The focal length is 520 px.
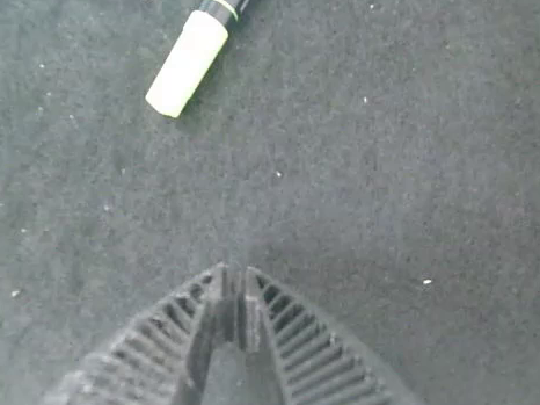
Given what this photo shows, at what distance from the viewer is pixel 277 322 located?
4.31 inches

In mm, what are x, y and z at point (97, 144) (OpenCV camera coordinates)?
(-45, -15, 139)

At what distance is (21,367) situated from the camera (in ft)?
0.45

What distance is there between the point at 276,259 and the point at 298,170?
0.02 metres

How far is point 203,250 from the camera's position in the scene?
0.14 m

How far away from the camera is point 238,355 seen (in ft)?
0.44

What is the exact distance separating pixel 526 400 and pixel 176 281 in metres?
0.10

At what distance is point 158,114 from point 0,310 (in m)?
0.07

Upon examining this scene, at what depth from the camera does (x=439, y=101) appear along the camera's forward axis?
0.461ft

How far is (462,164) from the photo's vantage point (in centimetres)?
14.0

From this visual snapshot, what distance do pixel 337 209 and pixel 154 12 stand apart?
0.07 meters

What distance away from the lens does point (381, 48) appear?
0.463 ft

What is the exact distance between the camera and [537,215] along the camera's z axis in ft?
0.46

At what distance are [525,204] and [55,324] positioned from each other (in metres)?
0.13

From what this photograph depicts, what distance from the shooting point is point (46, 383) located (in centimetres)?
13.7

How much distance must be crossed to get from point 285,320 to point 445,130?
6.8 cm

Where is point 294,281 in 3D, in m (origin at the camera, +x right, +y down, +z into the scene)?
(0.007, 0.021, 0.138)

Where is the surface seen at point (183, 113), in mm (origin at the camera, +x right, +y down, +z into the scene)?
(-23, -24, 140)
